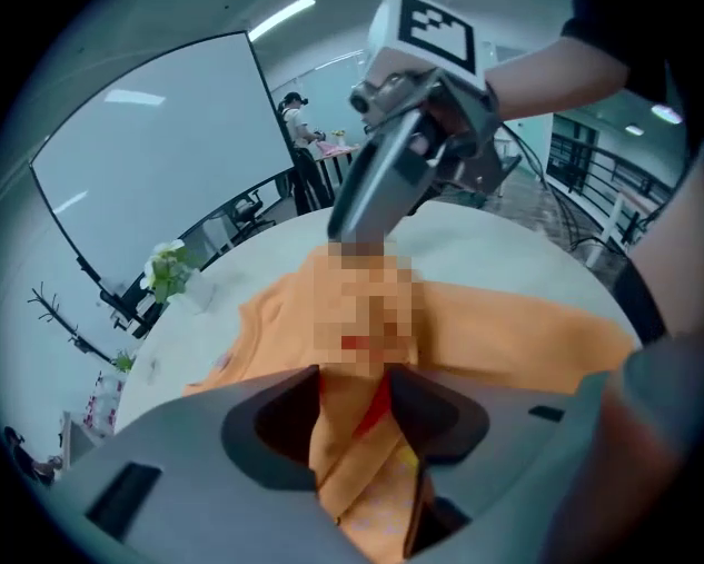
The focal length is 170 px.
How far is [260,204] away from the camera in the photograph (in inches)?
91.40

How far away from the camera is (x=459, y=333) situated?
0.127m

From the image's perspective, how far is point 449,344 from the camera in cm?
12.6

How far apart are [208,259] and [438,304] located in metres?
3.295

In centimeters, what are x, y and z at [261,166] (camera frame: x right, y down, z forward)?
(-46.4, -60.1, 70.4)

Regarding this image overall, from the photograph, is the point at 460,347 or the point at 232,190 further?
the point at 232,190

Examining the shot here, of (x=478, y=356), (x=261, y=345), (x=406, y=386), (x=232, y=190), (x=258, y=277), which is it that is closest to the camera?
(x=406, y=386)

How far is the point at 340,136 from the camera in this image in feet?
6.937

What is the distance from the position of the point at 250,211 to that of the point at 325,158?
1414mm

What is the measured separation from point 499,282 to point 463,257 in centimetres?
5.7

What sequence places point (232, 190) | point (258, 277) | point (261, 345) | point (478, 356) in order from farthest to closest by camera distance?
point (232, 190)
point (258, 277)
point (261, 345)
point (478, 356)

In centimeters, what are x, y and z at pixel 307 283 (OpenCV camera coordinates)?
(-5.3, 0.1, 19.4)

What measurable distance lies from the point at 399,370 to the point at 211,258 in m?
3.315

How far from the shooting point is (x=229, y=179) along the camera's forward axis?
62.8 cm

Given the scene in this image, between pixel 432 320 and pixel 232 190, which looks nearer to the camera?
pixel 432 320

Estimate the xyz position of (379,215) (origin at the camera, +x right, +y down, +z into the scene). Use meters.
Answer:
(0.019, -0.045, 0.107)

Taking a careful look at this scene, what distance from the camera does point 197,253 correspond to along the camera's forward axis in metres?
2.088

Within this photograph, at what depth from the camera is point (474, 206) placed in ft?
5.125

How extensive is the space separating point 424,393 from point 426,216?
0.992ft

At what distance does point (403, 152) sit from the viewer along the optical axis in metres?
0.081

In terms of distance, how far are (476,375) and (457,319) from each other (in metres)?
0.050

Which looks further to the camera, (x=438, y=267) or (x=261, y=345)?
(x=438, y=267)

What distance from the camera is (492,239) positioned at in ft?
0.667
